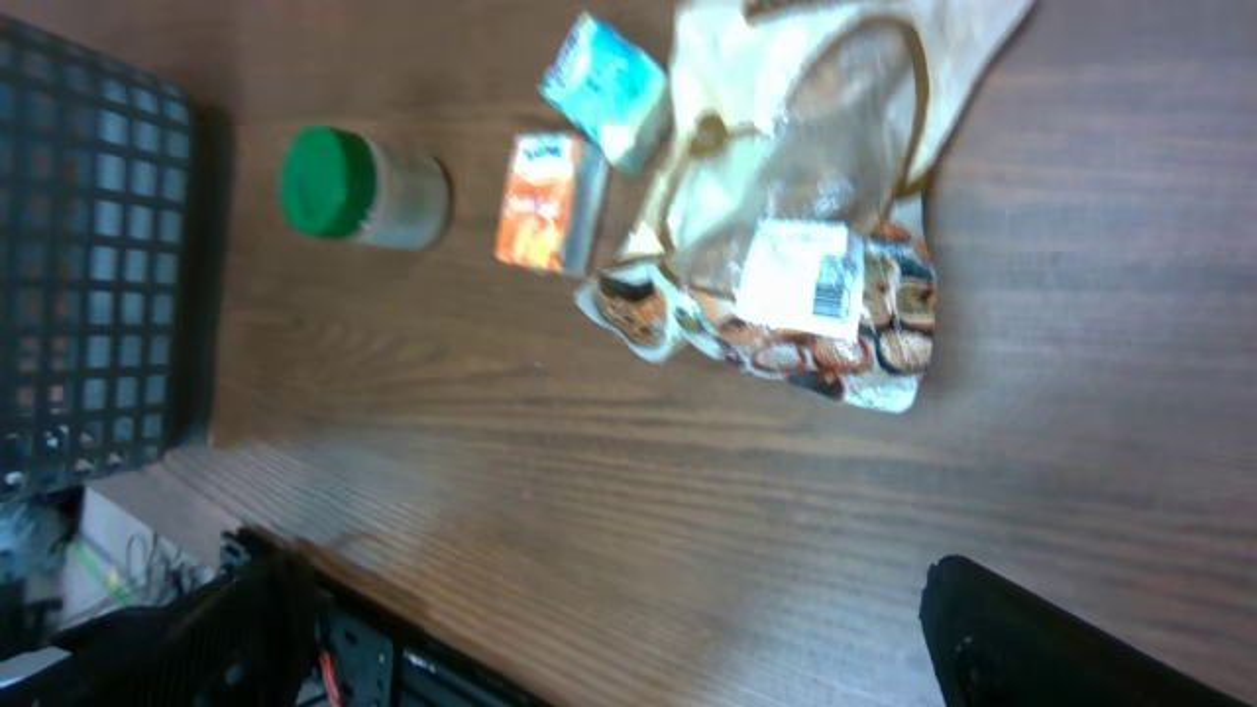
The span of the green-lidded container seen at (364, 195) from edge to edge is 5.9cm.
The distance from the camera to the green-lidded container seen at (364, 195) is 37.5cm.
